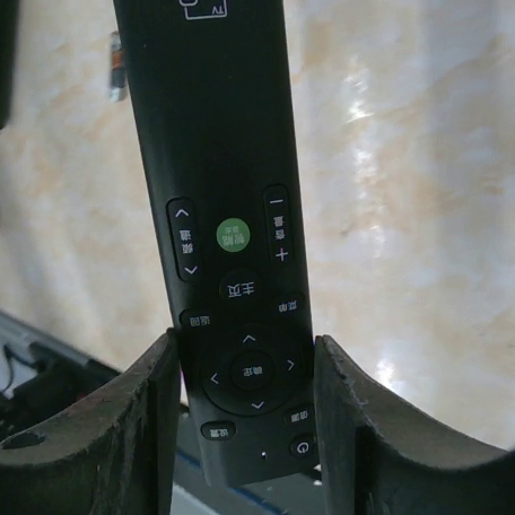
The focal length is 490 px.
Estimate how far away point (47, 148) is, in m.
0.42
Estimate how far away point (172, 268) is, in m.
0.13
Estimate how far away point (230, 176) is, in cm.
12.1
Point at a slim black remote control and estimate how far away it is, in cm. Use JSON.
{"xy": [204, 45], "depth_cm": 11.3}
